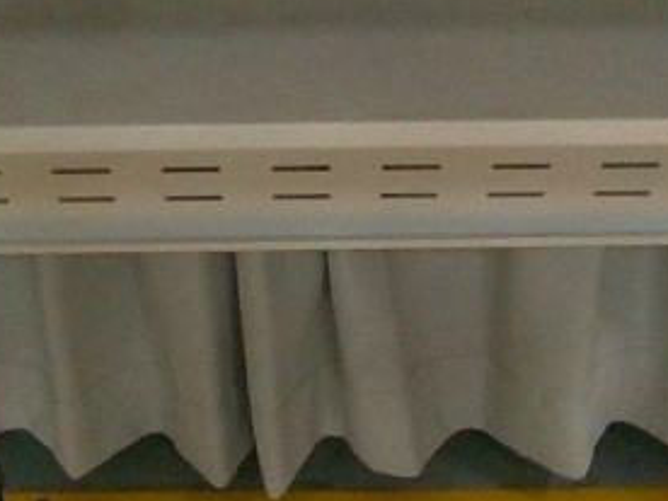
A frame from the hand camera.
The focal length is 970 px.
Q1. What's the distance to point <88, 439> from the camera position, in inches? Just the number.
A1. 37.0

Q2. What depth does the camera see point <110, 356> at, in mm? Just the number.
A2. 933

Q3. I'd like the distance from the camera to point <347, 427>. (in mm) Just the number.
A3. 974

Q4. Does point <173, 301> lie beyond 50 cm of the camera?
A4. yes

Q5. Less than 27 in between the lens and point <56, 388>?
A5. no

